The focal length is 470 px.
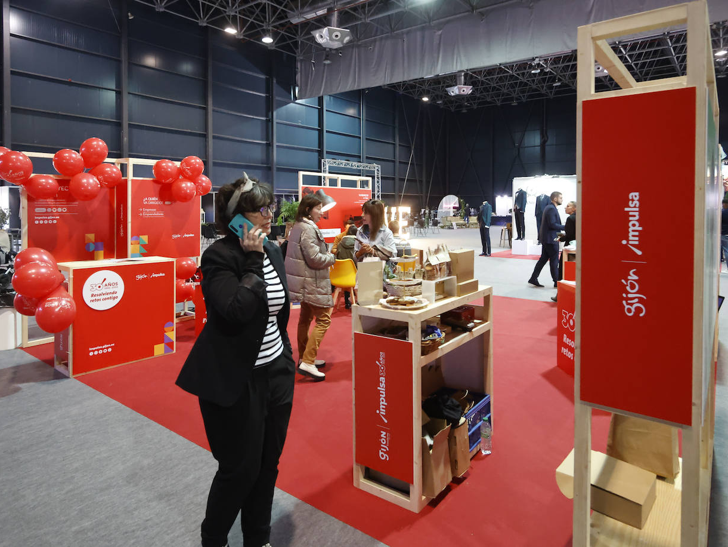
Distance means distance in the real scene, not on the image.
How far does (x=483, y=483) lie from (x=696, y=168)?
170 cm

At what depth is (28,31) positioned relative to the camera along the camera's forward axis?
1140 cm

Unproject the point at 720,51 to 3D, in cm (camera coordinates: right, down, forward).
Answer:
(1086, -676, 1452)

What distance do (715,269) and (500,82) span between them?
72.9 ft

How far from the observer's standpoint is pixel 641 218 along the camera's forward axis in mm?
1305

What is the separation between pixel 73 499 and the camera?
7.19 feet

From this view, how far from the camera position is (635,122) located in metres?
1.30

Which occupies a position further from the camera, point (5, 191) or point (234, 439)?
point (5, 191)

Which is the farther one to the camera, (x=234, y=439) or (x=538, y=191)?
(x=538, y=191)

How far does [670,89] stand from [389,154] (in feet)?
72.2

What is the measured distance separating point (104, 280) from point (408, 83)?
2047cm

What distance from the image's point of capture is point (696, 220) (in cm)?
123

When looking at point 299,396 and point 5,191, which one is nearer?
point 299,396

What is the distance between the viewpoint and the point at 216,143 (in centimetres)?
1535

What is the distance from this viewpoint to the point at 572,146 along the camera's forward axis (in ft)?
75.8

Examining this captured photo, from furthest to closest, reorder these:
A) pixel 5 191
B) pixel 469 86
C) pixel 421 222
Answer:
pixel 421 222 → pixel 469 86 → pixel 5 191

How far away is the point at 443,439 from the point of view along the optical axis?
2175mm

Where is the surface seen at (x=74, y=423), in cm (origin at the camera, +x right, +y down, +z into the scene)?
(-185, 96, 302)

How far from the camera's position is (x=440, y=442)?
7.06ft

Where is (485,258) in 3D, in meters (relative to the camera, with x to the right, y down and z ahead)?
(3.10, -0.39, 12.10)

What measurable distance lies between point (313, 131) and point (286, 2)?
5.37m

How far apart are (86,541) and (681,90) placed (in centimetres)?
257

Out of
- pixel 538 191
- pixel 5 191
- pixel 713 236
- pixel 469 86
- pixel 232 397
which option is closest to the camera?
pixel 232 397
